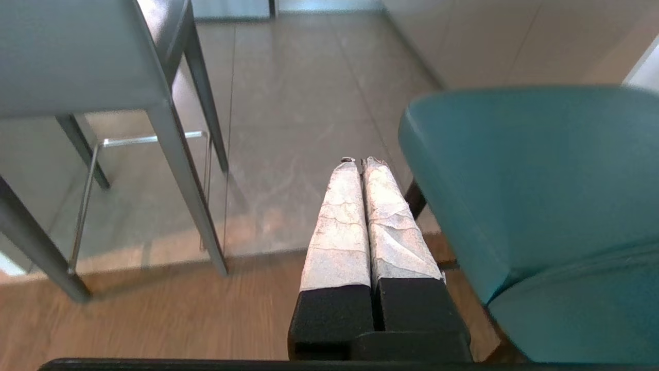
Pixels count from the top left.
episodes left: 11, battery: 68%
### Let me check the distance from the point seen at <540, 181> to the spot at pixel <363, 320>. I need it in centimeters. Digits only.
36.3

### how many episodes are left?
11 episodes

### Give the depth of the spot at pixel <405, 50> relative to the camera. I need it in centimeters. Digits only.
199.5

### What distance is the spot at pixel <7, 253> from the camera at (centimeters)? Digits only.
84.3

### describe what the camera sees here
A gripper with two pale, wrapped fingers points across a floor that is part wood-look and part grey tile, with a grey metal-legged seat on the left and a teal upholstered seat on the right.

### Depth of the point seen at <540, 181> from the viewer (centimeters)? Digits only.
35.9

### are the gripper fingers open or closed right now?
The gripper fingers are closed, or very nearly so.

